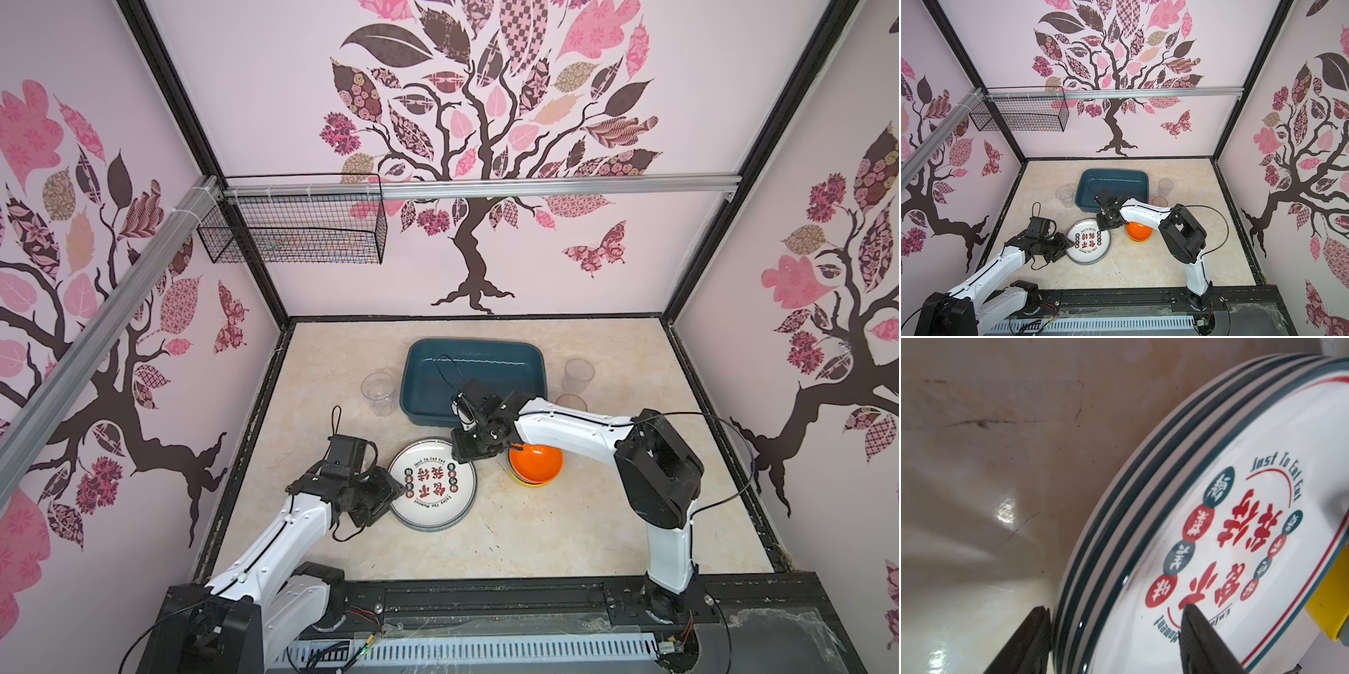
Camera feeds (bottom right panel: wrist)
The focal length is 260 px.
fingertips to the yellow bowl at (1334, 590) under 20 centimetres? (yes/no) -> no
